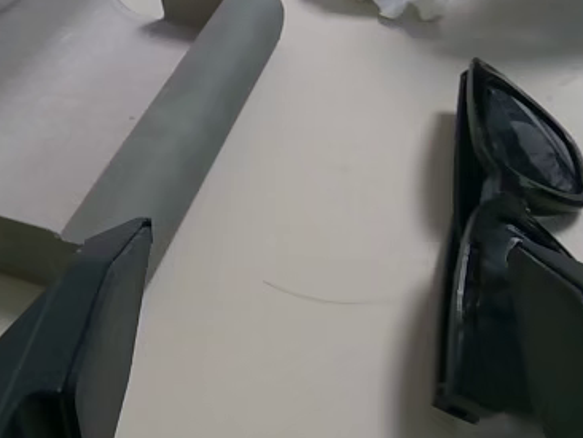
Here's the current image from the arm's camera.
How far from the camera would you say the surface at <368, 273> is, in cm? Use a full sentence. From the lens, the surface at <368, 273> is about 20.7 centimetres away.
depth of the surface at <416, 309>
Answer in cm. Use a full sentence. The z-distance from the camera to the surface at <416, 309> is 19.9 centimetres.
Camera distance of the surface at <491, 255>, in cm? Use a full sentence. The surface at <491, 255> has a depth from the camera of 18.8 centimetres.
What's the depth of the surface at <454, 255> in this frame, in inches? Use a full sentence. The depth of the surface at <454, 255> is 7.8 inches.
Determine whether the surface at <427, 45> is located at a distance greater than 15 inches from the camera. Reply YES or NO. NO
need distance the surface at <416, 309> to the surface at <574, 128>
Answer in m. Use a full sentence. The real-world distance between the surface at <416, 309> and the surface at <574, 128> is approximately 0.125 metres.
